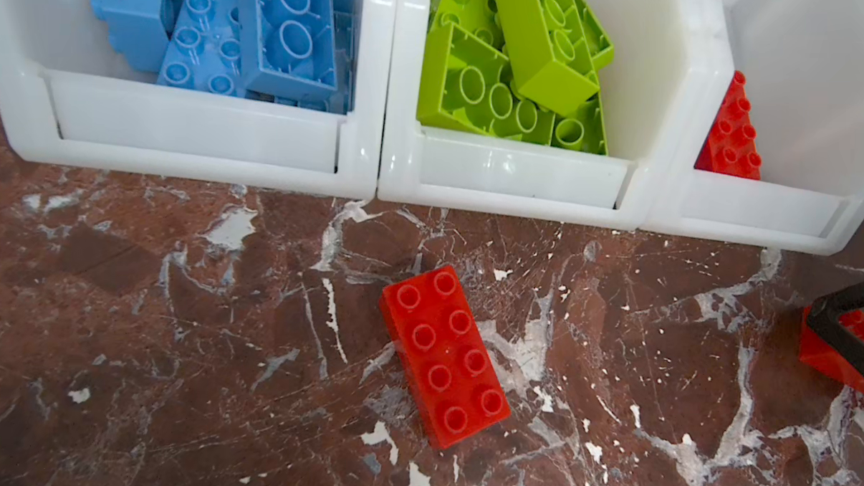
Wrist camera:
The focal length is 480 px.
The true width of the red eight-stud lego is 3 centimeters.
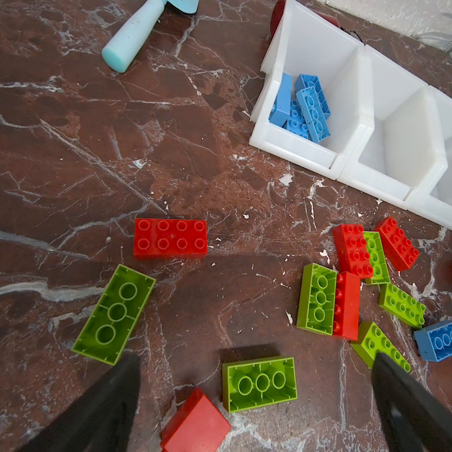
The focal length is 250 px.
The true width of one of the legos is 3 centimeters.
